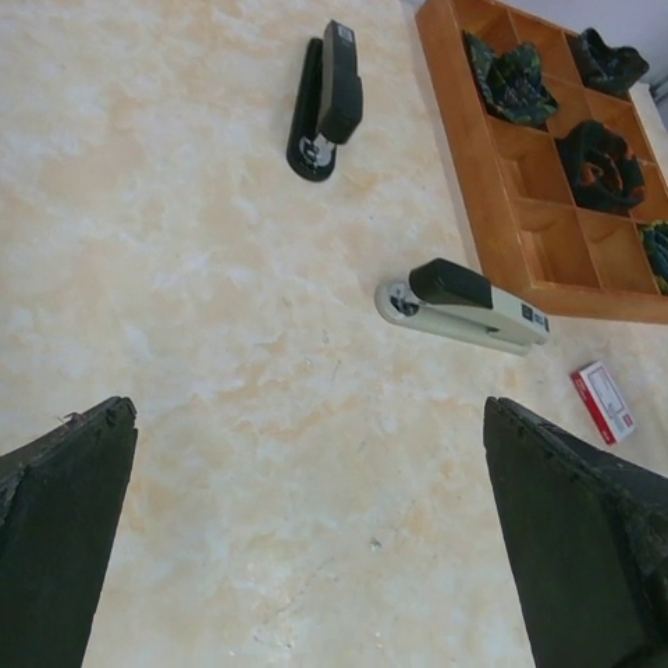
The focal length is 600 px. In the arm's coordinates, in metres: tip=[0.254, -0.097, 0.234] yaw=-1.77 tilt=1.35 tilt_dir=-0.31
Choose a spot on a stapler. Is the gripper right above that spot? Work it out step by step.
Stapler: pixel (447, 302)
Spot straight below the gripper: (134, 529)
Error right in the picture: about 0.198 m
Error up in the picture: about 0.166 m
Picture right, in the arm's axes = (cos(yaw), sin(yaw)) = (cos(-1.77), sin(-1.77)) = (-0.198, -0.980)
Picture up, in the arm's axes = (-sin(yaw), cos(yaw)) = (0.980, -0.198)
Move = error right * picture right + error up * picture up = 0.198 * (-0.198, -0.980) + 0.166 * (0.980, -0.198) = (0.123, -0.227) m
Goal = tip + move = (0.254, -0.097) + (0.123, -0.227) = (0.377, -0.324) m
Distance to move = sqrt(0.123^2 + (-0.227)^2) = 0.258 m
Lined up (within 0.02 m)? 0.258 >= 0.02, so no
